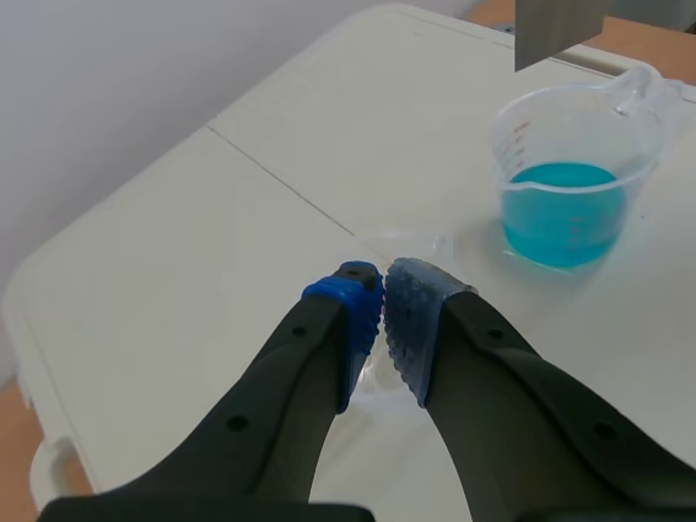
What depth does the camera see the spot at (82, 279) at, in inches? 18.4 in
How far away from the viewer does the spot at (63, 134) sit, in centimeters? 60.4 cm
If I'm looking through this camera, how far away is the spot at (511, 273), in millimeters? 345 mm
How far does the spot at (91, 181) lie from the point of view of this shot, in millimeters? 655 mm
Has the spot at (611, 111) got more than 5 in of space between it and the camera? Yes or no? yes
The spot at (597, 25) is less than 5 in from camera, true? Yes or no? no
